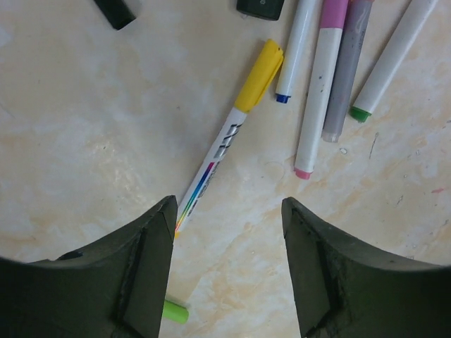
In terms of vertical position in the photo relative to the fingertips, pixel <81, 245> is further down.
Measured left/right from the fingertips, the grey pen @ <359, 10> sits 7.0 cm right.
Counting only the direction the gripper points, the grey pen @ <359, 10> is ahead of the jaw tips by 8.3 cm.
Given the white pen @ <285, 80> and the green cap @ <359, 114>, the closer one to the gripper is the white pen.
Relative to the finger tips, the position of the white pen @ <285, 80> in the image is higher.
